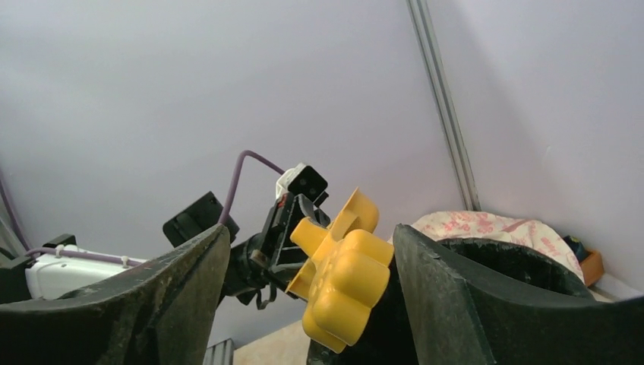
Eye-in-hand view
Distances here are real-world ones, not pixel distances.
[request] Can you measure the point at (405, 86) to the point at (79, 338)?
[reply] Looks like 83.7 centimetres.
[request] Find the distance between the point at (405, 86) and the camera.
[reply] 80.9 centimetres from the camera.
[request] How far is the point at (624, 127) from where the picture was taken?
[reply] 46.3 centimetres from the camera.
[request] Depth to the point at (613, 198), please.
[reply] 52.4 centimetres, roughly.
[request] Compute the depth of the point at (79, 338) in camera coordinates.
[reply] Around 5.6 centimetres.
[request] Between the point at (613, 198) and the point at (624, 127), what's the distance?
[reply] Approximately 12.7 centimetres.
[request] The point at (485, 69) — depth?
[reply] Approximately 66.7 centimetres.
